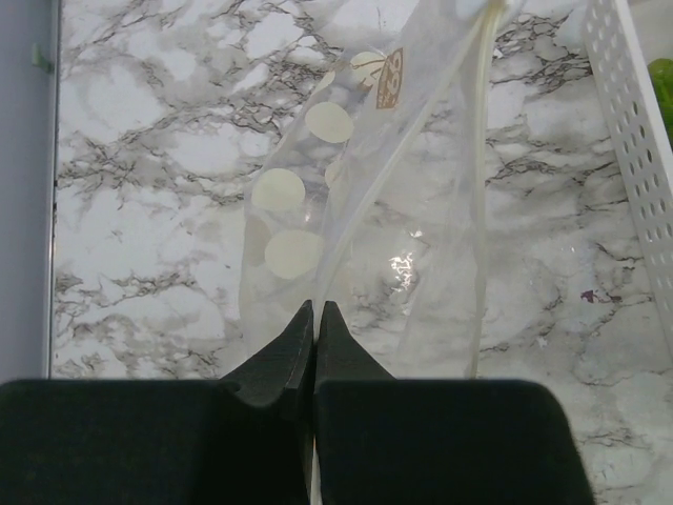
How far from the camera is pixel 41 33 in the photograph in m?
0.499

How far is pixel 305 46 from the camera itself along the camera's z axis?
1.214ft

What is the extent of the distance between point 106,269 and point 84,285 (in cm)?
3.4

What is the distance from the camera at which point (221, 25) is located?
0.399 meters

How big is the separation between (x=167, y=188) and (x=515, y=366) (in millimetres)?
351

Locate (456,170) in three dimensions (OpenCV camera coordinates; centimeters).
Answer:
(9.2, -6.8, 32.4)

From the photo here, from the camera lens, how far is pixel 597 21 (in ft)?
0.852

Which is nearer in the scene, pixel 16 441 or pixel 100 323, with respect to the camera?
pixel 16 441

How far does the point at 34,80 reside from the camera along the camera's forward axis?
48.9 cm

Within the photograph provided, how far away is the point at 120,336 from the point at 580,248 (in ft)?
1.388

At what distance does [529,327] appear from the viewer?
11.88 inches

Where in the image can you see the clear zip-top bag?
(358,189)

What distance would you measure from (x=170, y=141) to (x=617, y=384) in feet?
1.424

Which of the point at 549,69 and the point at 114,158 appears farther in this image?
the point at 114,158

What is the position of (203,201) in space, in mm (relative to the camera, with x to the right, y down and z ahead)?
(-131, -54, 393)

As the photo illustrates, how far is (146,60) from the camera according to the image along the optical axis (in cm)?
42.5

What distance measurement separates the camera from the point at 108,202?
0.429 m

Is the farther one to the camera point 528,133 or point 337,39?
point 337,39
